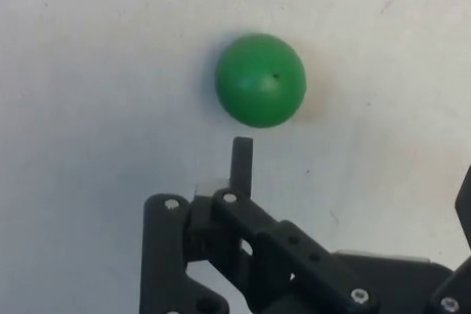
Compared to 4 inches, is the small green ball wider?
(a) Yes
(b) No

(b) No

